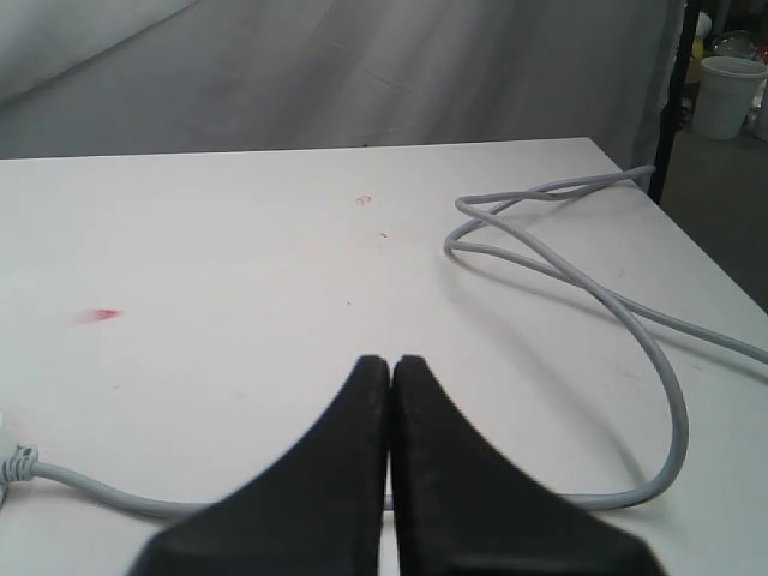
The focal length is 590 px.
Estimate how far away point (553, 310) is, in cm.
43.2
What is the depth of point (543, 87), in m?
0.96
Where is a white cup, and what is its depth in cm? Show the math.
Location: (732, 78)
Edges: (724, 138), (736, 58)
Apparent span = sqrt((736 - 724)^2 + (138 - 58)^2) = 81 px
Real span ≈ 32.4 cm
Depth = focal length * real span / apparent span = 590 * 32.4 / 81 = 236.0 cm
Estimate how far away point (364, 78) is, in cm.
93.6
